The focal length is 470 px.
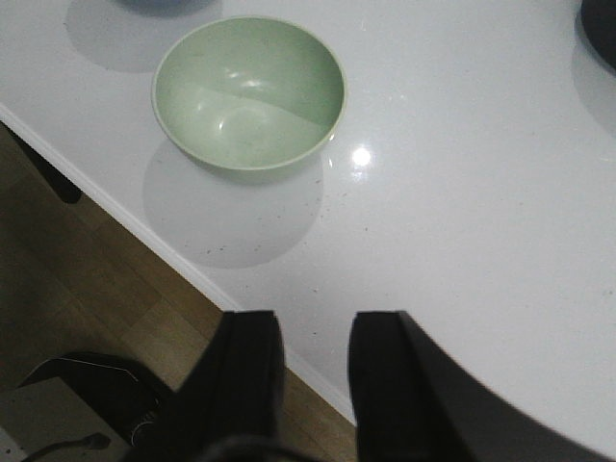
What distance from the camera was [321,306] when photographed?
328 mm

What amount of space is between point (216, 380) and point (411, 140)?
0.335 metres

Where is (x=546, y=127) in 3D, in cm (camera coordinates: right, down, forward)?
(20.4, -7.8, 40.4)

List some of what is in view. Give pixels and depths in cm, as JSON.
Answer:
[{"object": "green bowl", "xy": [248, 91], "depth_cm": 37.7}]

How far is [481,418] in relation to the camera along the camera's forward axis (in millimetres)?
73

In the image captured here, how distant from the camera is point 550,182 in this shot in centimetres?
38.0

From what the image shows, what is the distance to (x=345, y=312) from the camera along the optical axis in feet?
1.073

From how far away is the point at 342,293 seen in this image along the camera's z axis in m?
0.333

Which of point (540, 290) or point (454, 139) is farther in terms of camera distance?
point (454, 139)

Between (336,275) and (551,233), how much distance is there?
0.168m

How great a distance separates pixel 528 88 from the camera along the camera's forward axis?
421 mm

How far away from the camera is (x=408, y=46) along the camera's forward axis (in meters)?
0.433

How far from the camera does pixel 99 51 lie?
40.8cm

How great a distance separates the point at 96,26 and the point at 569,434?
0.479 metres

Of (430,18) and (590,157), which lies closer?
(590,157)

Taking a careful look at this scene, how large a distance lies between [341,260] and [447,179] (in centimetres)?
11.1

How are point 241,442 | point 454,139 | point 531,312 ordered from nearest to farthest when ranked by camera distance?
point 241,442, point 531,312, point 454,139

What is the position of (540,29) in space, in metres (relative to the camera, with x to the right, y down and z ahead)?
(0.223, -0.180, 0.453)
